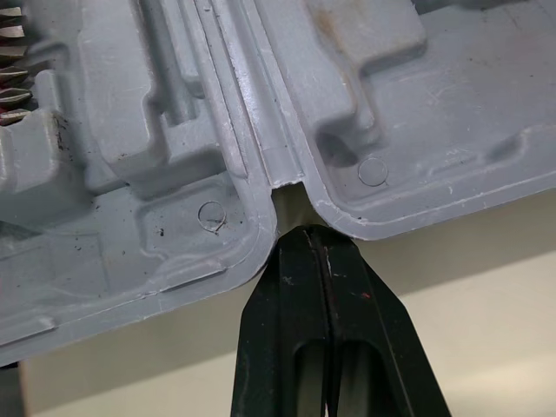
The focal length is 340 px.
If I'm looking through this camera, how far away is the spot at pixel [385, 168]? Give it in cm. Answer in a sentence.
That's 9.9 cm.

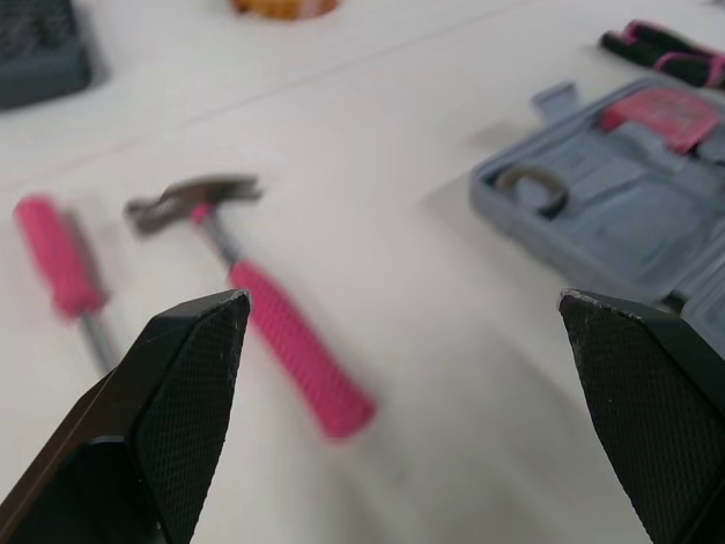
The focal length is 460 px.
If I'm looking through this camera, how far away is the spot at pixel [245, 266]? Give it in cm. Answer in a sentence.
That's 22.2 cm.

